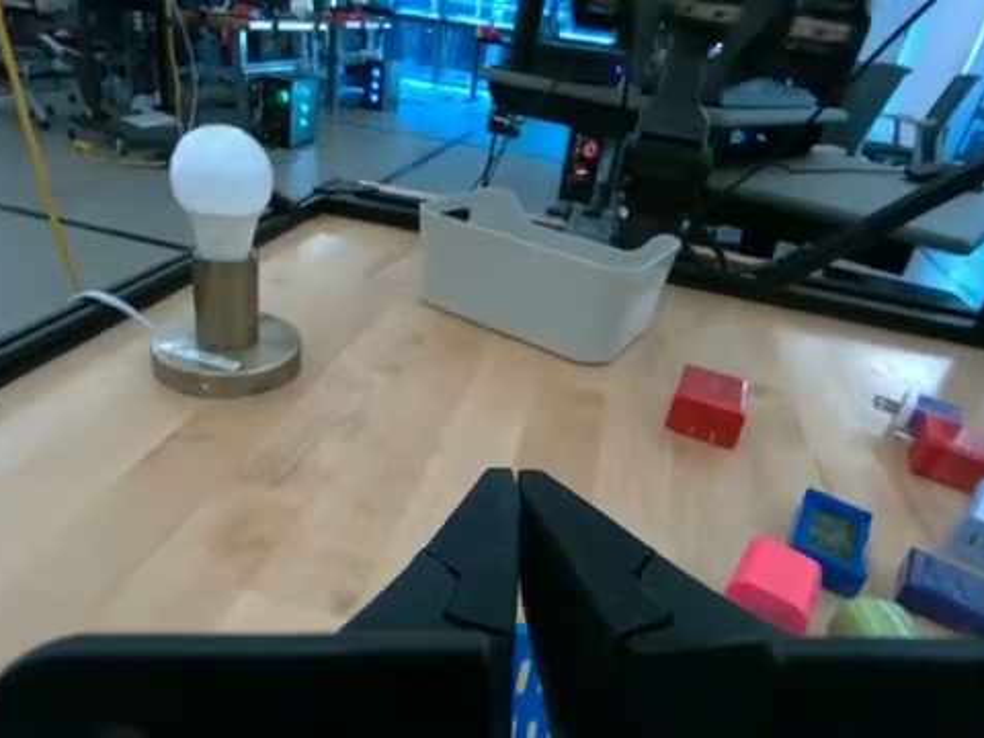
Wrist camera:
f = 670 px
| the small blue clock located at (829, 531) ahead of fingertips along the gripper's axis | 21.0 cm |
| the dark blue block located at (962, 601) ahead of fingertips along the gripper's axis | 16.0 cm |
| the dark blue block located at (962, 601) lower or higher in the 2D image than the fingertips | Lower |
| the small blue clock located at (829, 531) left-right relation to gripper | Right |
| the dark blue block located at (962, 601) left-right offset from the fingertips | Right: 23.2 cm |
